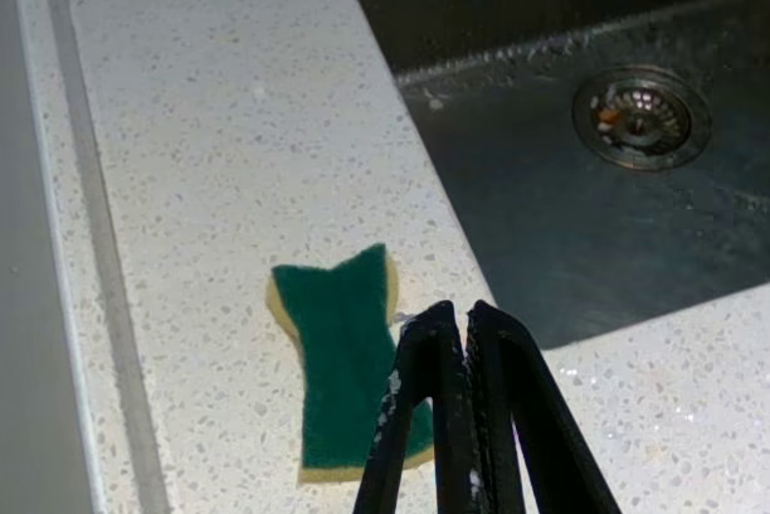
The width across the round drain works out to 0.116 m.
Between the round drain and the sponge, the one lying at greater depth is the round drain.
